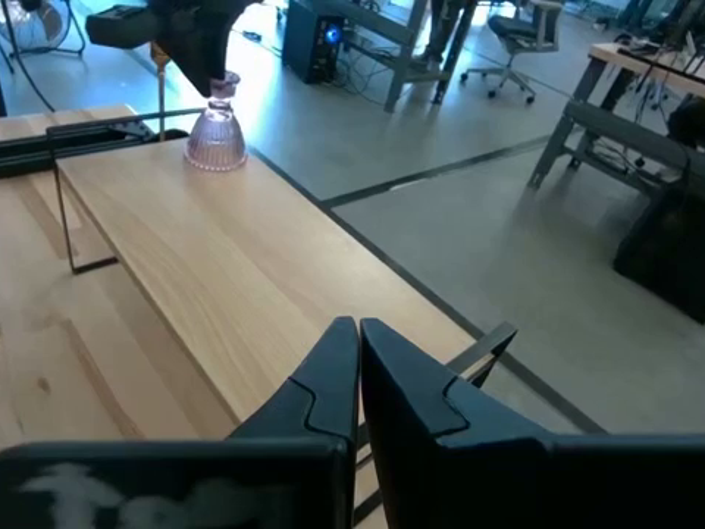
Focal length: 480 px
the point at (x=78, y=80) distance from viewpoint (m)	2.84
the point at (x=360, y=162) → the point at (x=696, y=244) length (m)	1.67
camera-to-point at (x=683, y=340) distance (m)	2.16
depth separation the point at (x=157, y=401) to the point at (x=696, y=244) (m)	1.75
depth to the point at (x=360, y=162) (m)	2.78
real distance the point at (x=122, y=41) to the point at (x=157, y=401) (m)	0.31
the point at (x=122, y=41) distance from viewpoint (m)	0.36
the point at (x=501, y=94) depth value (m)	4.28
